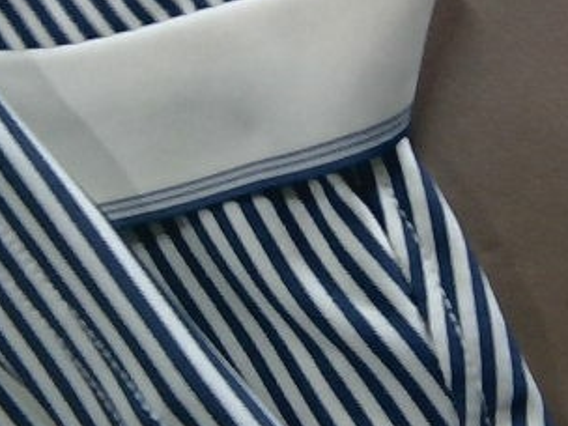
Let me check the distance from pixel (105,307) to pixel (326,296).
A: 0.027 m
B: 0.044 m
C: 0.017 m
D: 0.011 m
B
Say the depth of pixel (525,150).
A: 0.292 m
B: 0.178 m
C: 0.787 m
D: 0.479 m
B
What is the direct line distance between pixel (525,150) and pixel (195,225)?
A: 0.070 m
B: 0.113 m
C: 0.182 m
A
I'm wondering how far pixel (320,135) is from pixel (113,73).
A: 0.012 m
B: 0.048 m
C: 0.025 m
D: 0.095 m
B
What distance separates pixel (94,352) from the camera?
A: 0.178 m
B: 0.287 m
A
Please verify whether the lens is less than 0.079 m from pixel (195,225).
A: Yes
B: No
B
So how far away from us is pixel (326,296) in this picture?
A: 0.443 m
B: 0.175 m
C: 0.278 m
B
